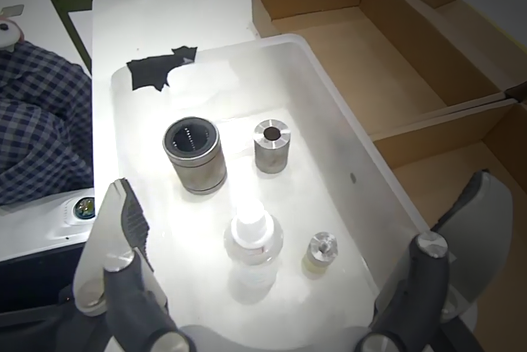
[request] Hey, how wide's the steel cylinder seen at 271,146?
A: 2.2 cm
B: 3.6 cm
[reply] B
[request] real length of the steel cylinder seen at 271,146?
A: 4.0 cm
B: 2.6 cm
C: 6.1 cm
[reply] C
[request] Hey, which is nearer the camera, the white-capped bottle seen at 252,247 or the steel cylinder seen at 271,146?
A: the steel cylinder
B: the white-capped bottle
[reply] B
